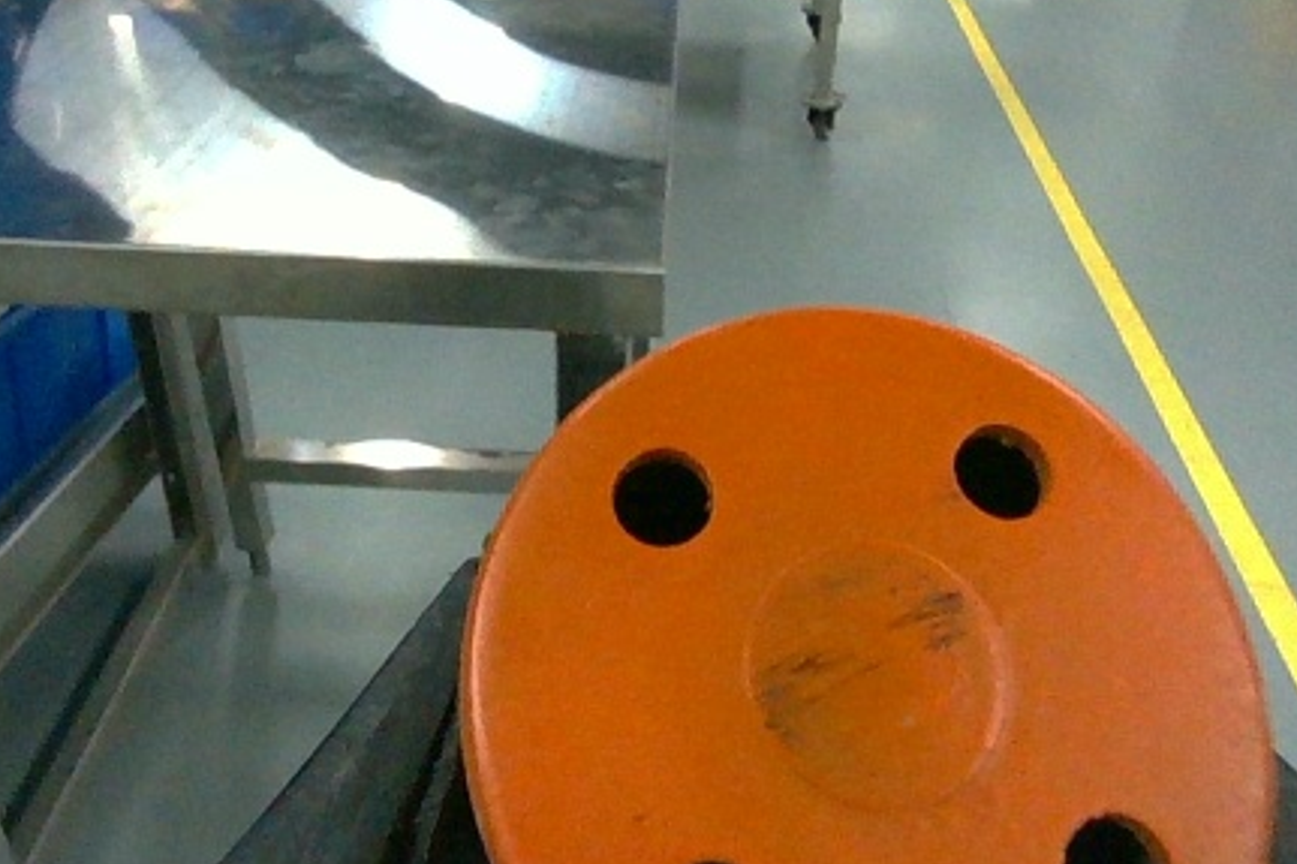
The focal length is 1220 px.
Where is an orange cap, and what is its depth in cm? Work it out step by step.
Pixel: (868, 666)
Edge pixels: (467, 662), (1253, 662)
Size in the image = 1253 - 467 = 786 px
Real size ≈ 4.4 cm
Distance from the camera = focal length · real size / size in the image = 1220 · 4.4 / 786 = 6.8 cm
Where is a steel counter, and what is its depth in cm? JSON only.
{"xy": [251, 146], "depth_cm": 73.3}
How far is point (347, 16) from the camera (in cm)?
95.8
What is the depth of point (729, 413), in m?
0.072
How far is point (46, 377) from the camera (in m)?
1.283
